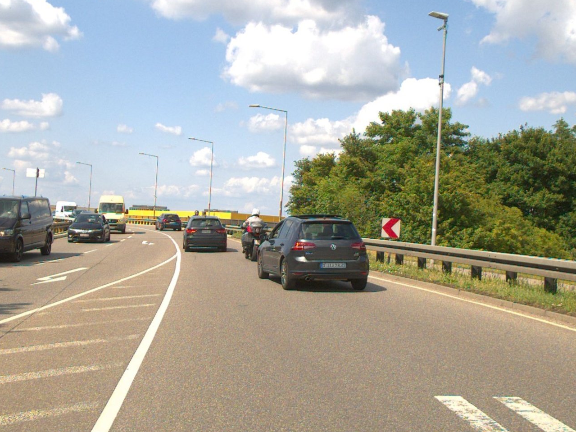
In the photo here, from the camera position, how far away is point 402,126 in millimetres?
50765

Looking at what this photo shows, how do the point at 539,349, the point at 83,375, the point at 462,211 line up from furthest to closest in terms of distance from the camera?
the point at 462,211, the point at 539,349, the point at 83,375

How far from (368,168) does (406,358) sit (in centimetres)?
4033

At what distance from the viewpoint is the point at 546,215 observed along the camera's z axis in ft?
146

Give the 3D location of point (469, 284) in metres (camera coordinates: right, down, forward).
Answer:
(3.59, 1.29, 14.69)

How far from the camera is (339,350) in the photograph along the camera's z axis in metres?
8.30

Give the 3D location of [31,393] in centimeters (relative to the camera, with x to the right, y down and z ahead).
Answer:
(-217, 143, 602)

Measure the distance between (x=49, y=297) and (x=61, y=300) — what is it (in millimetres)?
528

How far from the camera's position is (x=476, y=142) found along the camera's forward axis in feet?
168

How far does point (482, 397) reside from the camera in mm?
6285

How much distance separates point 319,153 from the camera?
47.9 metres

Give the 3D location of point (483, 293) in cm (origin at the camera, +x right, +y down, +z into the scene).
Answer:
(364, 137, 1389)

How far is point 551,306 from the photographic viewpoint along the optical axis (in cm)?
1175

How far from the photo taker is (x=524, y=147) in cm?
4536

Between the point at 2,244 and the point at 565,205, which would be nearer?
the point at 2,244

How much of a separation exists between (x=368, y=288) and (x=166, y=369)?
25.6 ft

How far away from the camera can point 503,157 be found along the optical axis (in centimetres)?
4647

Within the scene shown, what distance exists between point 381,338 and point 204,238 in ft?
63.7

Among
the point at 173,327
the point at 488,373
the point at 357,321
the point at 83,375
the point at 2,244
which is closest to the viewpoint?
the point at 83,375

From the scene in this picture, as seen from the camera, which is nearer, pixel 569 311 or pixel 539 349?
pixel 539 349

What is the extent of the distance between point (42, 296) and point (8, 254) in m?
9.24

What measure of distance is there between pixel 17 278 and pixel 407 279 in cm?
910

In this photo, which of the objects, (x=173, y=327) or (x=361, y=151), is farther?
(x=361, y=151)
